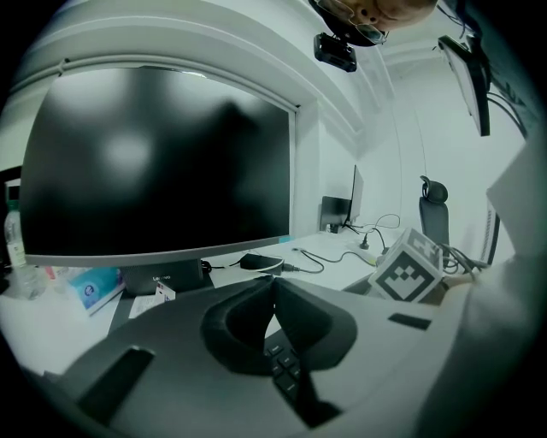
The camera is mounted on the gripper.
the point at (204, 112) camera range	6.1 in
closer to viewer the point at (269, 191) vs the point at (331, 150)	the point at (269, 191)
less depth (the point at (273, 205) vs the point at (361, 226))	the point at (273, 205)
farthest of the point at (340, 273) and the point at (240, 156)	the point at (340, 273)
est. distance the point at (273, 205) to the point at (204, 112)	8.1 in
